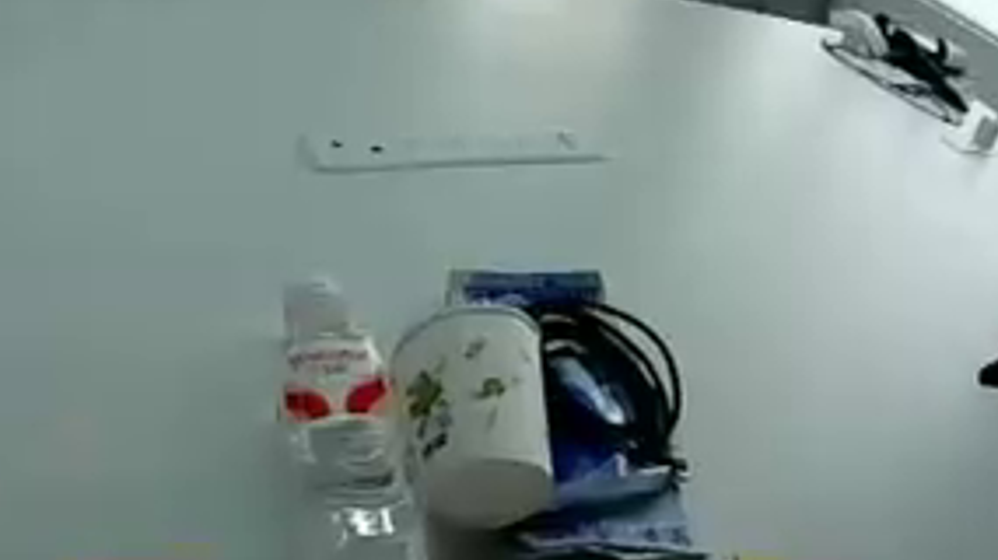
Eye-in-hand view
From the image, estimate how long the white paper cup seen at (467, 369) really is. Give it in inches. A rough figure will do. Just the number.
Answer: 4
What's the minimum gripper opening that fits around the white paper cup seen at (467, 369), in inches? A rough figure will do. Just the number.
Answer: 2
